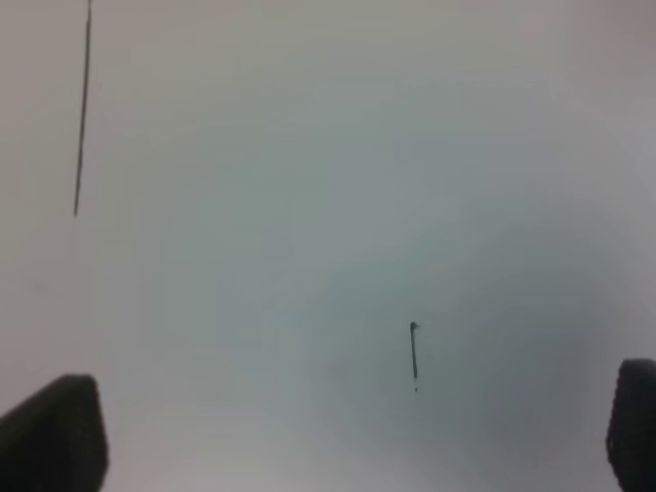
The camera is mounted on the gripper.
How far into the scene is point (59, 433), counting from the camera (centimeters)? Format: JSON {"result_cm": 10.3}
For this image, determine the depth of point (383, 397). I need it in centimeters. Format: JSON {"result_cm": 38.1}
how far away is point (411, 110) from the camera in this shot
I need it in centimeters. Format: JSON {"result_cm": 44.7}
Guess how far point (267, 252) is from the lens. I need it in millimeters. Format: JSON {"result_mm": 412}
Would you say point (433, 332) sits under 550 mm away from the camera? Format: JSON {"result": true}
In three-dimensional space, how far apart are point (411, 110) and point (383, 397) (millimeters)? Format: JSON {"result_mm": 202}
